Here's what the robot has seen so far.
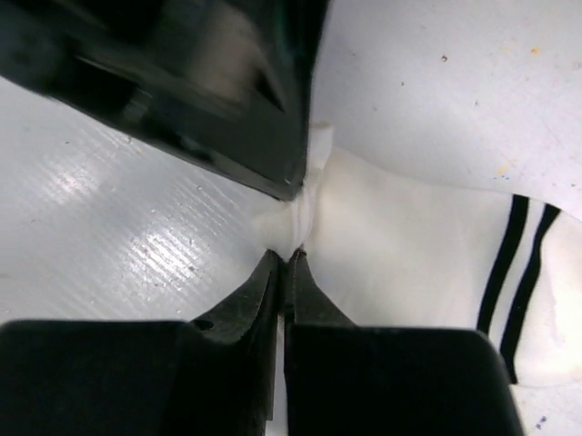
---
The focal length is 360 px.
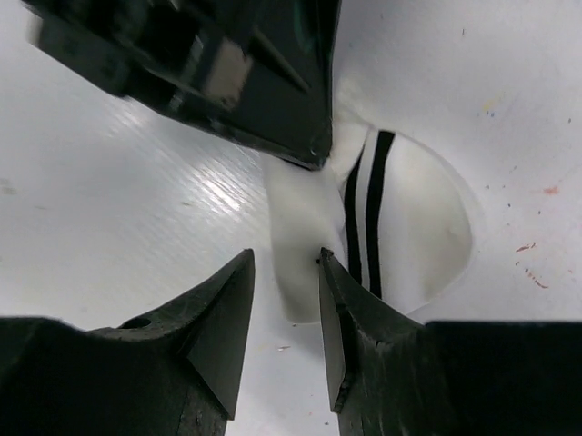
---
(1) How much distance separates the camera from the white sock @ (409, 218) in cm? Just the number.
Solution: 16.2
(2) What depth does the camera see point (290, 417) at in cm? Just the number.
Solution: 18.9
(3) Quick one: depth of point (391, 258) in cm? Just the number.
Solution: 16.5
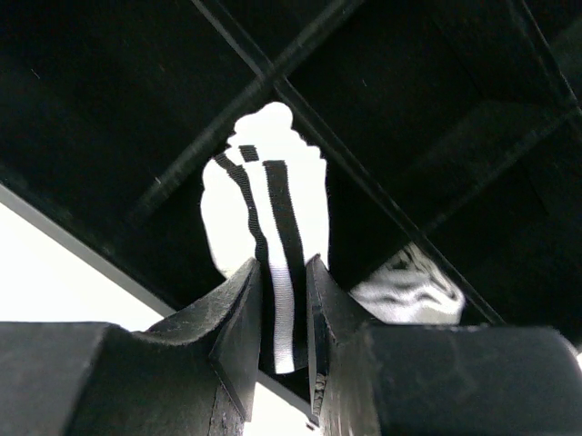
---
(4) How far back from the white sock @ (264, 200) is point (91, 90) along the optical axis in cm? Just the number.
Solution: 4.7
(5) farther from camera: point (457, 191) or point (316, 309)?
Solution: point (457, 191)
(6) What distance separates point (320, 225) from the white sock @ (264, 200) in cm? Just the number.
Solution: 2.2
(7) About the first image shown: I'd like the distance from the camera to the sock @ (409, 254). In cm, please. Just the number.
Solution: 15.8
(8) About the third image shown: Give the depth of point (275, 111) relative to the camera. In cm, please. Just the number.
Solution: 11.5
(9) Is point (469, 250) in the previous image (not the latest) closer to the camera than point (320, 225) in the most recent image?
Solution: nope
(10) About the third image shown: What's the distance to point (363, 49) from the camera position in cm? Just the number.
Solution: 16.8
